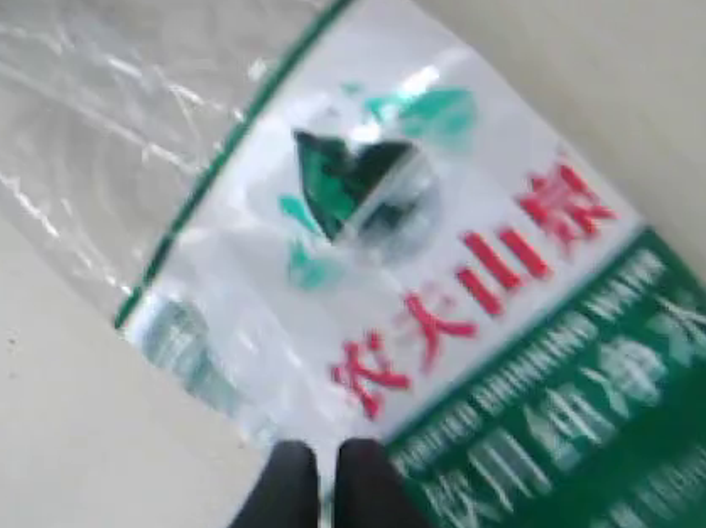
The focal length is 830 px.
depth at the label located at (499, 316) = 13cm
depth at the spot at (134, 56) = 16cm
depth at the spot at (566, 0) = 14cm
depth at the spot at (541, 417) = 13cm
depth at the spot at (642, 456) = 12cm
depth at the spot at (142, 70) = 16cm
